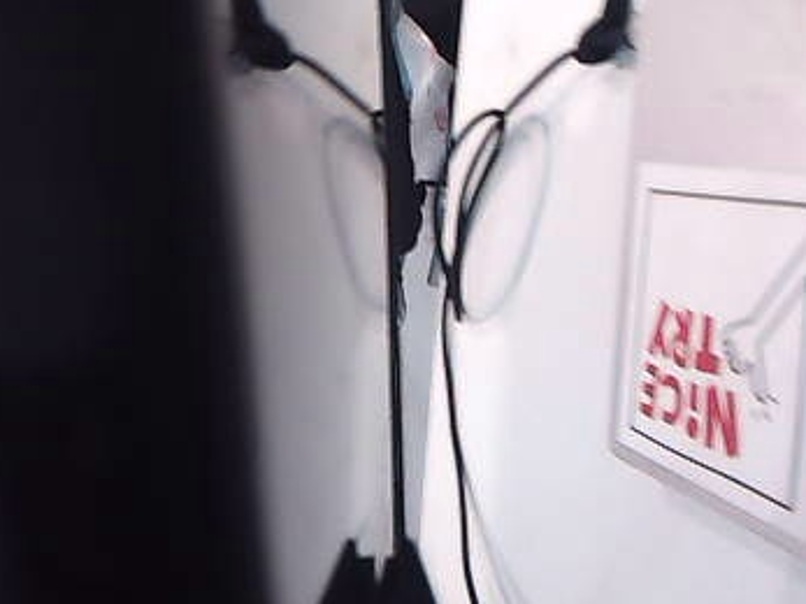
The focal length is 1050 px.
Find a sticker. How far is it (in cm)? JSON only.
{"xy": [732, 245], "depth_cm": 29.3}
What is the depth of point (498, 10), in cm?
50.6
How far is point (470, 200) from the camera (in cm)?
51.4
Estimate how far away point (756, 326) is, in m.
0.281
